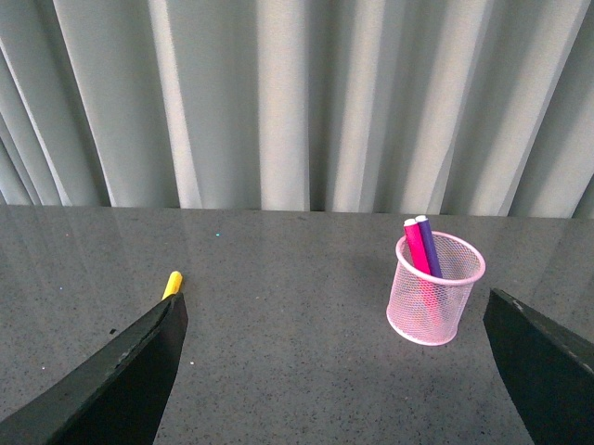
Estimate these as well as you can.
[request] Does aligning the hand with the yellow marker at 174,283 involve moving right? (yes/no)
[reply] no
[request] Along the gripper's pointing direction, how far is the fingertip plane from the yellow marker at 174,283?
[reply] 29.2 centimetres
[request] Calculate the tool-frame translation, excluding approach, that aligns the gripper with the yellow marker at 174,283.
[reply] left by 16.3 centimetres, then down by 22.4 centimetres
